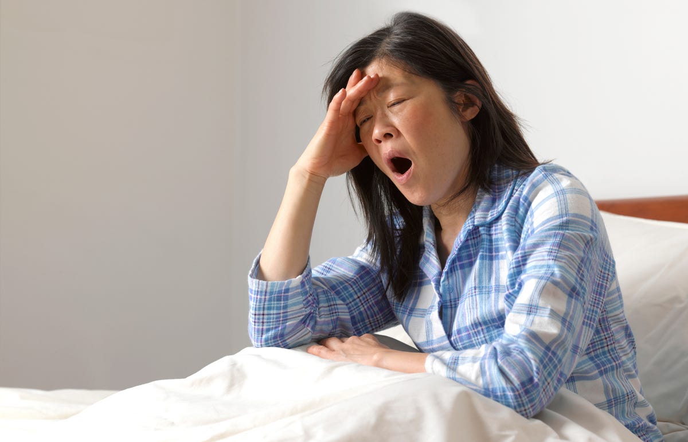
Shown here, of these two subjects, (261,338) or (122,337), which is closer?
(261,338)

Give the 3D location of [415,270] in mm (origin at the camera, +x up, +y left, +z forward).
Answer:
(-94, -134, 1258)

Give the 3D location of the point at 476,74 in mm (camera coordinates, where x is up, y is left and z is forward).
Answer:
(248, -225, 1138)

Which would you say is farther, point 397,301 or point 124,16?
point 124,16

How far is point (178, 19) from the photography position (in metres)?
2.78

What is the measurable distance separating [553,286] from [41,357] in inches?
86.3

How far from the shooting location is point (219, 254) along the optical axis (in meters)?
2.95

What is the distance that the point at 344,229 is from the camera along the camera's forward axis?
2471mm

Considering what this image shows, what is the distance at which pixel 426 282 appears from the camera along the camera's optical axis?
1233 millimetres

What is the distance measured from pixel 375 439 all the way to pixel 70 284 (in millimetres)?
2113

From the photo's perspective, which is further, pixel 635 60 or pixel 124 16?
pixel 124 16

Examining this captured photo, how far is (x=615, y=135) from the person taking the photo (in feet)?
5.39

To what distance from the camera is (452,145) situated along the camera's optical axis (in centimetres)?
113

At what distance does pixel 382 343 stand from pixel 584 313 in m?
0.34

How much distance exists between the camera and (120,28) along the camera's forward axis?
8.61ft

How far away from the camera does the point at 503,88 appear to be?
1.87 meters

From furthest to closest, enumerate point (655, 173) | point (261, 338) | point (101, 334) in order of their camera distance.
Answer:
point (101, 334) → point (655, 173) → point (261, 338)

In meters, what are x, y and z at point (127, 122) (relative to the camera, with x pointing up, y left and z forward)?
(0.39, 0.86, 2.65)

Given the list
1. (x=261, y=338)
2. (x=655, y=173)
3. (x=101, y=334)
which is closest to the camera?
(x=261, y=338)

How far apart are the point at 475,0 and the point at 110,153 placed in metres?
1.50

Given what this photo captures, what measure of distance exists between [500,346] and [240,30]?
2.39 m

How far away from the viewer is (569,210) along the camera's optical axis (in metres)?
0.96

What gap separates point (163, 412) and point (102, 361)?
1924 mm
